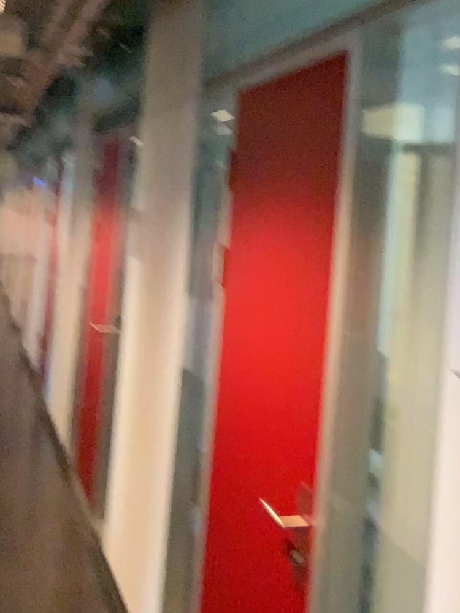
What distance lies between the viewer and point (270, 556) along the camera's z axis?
102 inches

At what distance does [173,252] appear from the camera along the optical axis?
419cm

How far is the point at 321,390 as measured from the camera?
2.24 meters

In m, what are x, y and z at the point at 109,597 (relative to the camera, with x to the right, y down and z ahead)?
(-0.54, 1.31, 4.69)

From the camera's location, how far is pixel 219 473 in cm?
332

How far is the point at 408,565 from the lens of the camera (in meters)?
2.00

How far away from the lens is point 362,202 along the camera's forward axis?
6.88ft

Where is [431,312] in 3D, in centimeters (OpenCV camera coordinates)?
(41, 1, 198)

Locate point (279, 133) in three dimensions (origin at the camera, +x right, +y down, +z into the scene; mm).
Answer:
(134, -473, 2644)

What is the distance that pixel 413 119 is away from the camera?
1.97 metres

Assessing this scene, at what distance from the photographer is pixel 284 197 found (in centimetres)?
259

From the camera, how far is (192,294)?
153 inches
